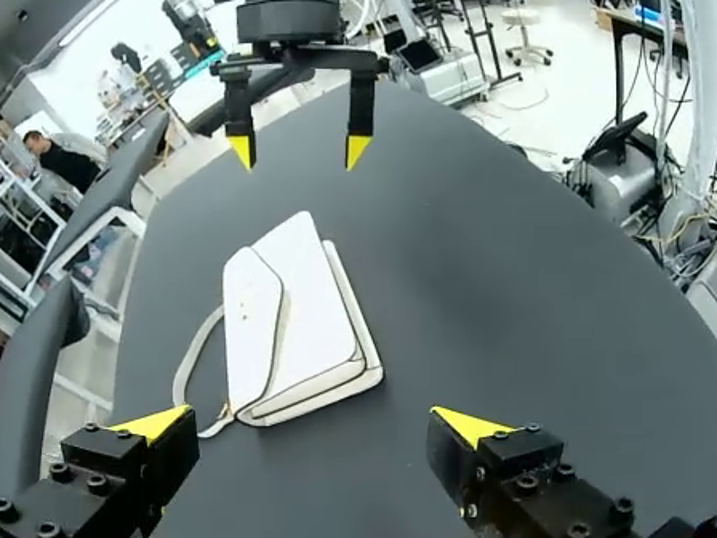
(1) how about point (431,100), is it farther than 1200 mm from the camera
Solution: No
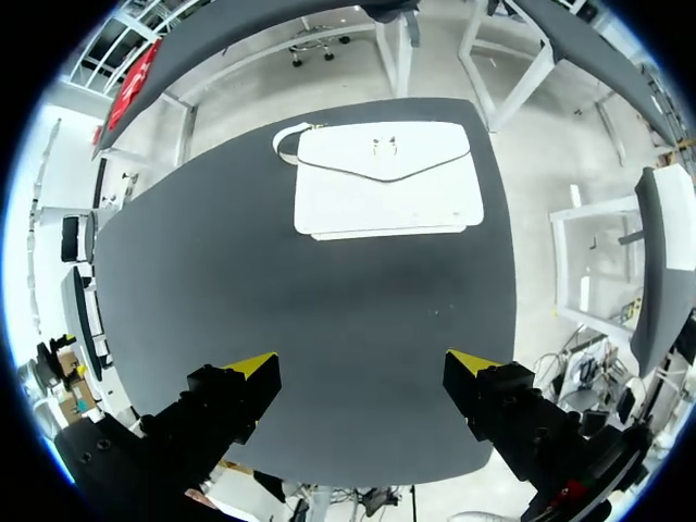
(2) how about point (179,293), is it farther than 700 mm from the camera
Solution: No
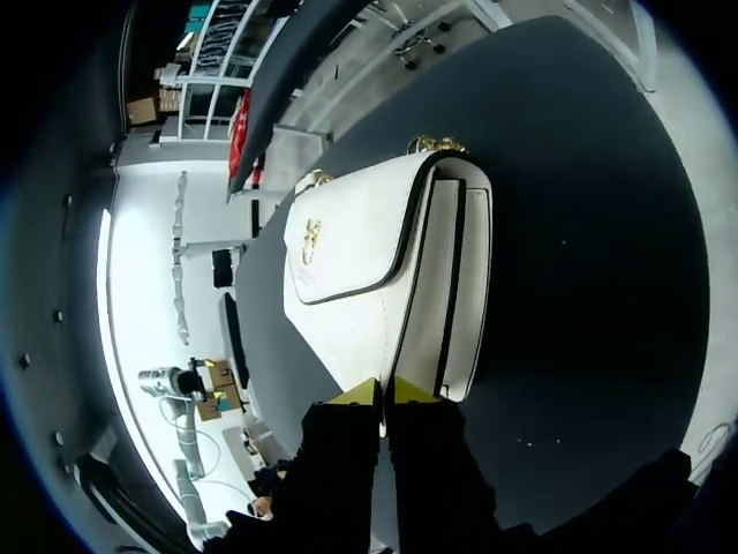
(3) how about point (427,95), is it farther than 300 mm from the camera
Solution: No
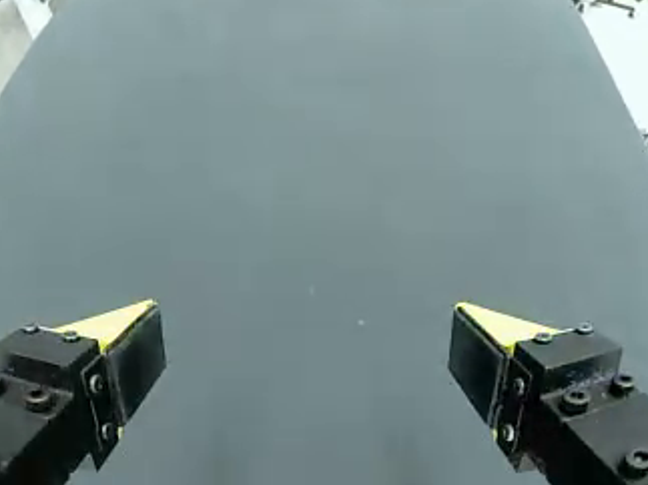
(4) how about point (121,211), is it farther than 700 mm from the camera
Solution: No
